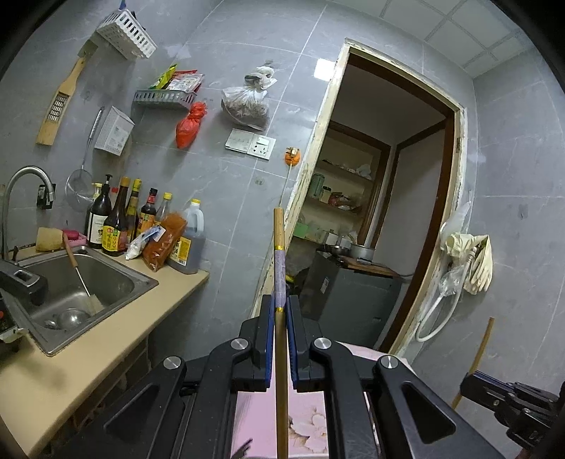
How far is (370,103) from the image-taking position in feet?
4.823

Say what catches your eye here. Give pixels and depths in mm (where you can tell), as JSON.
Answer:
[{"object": "sink", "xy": [71, 293]}, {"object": "purple band", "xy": [279, 268]}, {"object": "counter", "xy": [106, 353], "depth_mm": 239}]

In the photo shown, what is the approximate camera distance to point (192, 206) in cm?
68.7

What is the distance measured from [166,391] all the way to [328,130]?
2290 millimetres

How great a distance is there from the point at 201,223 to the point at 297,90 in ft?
2.065

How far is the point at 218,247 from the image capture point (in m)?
0.777

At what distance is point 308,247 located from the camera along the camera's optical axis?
2.106 m

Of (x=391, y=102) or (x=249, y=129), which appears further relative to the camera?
(x=391, y=102)

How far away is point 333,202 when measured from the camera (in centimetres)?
204.1

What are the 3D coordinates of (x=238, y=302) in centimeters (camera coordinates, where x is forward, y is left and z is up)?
(80.9, 15.7, -21.4)

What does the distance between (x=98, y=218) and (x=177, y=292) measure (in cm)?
39.2

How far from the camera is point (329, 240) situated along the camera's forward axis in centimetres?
198.2

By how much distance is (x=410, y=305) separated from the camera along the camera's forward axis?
2.915 ft

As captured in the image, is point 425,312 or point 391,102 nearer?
point 425,312

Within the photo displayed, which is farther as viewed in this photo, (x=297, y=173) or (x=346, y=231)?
(x=346, y=231)

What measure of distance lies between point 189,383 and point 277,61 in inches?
40.14

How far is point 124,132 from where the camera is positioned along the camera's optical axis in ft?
1.861

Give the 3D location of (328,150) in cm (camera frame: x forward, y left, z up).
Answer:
(201.3, -50.4, 96.4)
